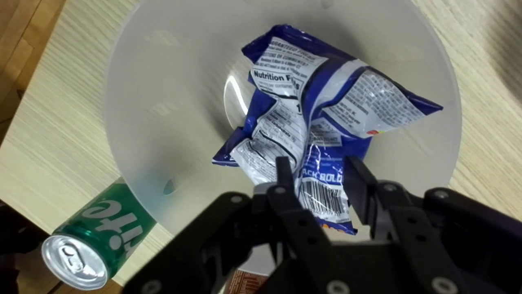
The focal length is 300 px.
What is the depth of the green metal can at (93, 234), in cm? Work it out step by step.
Real size ≈ 5.5 cm
Edges: (76, 212), (120, 267)
Size in pixels = sqrt((120 - 76)^2 + (267 - 212)^2) = 70 px
Depth = focal length * real size / size in pixels = 300 * 5.5 / 70 = 23.6 cm
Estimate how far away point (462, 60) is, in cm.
20.9
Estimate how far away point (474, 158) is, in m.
0.24
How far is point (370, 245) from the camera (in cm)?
9.2
